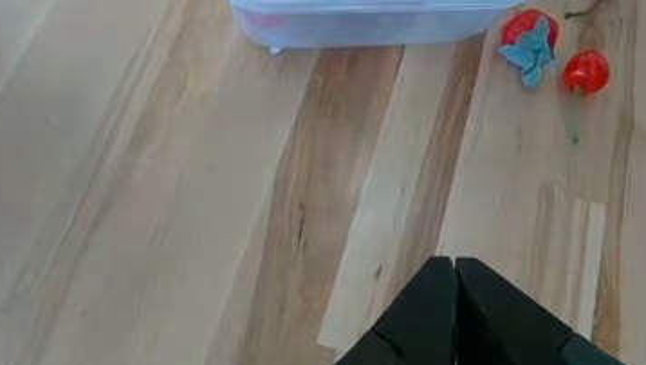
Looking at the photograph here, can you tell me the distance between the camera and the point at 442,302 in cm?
8.2

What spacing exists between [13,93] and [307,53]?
14.0cm

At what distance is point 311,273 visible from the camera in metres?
0.28

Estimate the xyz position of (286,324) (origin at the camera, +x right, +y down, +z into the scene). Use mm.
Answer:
(-16, 63, 266)

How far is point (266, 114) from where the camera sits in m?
0.30

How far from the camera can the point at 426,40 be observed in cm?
32.3

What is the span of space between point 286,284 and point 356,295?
3.3cm

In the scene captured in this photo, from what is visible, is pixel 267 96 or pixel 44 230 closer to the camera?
pixel 44 230

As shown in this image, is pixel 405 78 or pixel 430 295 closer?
pixel 430 295

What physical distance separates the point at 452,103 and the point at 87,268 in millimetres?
194

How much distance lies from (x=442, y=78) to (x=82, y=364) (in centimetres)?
22.0

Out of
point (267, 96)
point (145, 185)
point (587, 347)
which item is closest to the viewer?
point (587, 347)

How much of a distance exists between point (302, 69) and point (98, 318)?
0.501 ft

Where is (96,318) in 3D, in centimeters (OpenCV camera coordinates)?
(-9.4, 5.8, 26.2)

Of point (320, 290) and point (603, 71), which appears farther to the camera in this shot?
point (603, 71)

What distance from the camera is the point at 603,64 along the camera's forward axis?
0.32m

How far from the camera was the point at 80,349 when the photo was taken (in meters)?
0.26

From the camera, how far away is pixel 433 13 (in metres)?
0.28

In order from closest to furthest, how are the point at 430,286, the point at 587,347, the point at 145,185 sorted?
1. the point at 587,347
2. the point at 430,286
3. the point at 145,185

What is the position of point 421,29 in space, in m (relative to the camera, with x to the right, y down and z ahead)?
(0.052, -0.080, 0.302)

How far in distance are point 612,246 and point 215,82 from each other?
22.4 centimetres

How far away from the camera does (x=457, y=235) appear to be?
28.8 cm

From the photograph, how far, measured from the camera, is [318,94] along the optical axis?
1.014 feet
